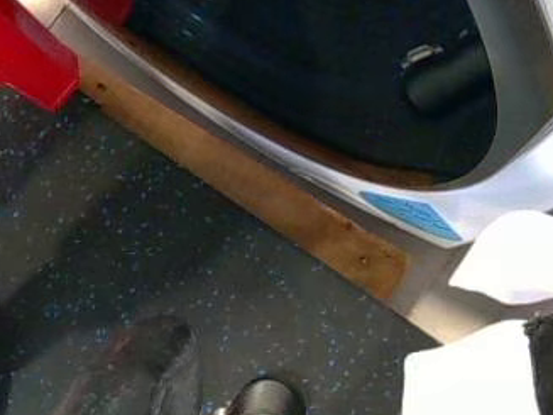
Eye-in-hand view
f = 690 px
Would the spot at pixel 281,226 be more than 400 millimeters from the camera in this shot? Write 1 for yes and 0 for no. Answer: 1
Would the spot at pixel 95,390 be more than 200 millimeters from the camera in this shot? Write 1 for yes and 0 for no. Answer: 0
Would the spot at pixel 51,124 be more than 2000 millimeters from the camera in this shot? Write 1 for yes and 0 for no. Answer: 0
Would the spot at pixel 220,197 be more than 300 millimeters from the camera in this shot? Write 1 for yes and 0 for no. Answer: 1
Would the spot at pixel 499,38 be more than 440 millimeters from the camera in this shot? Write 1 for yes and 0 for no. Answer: 0
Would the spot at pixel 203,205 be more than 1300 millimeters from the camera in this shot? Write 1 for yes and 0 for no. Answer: 0
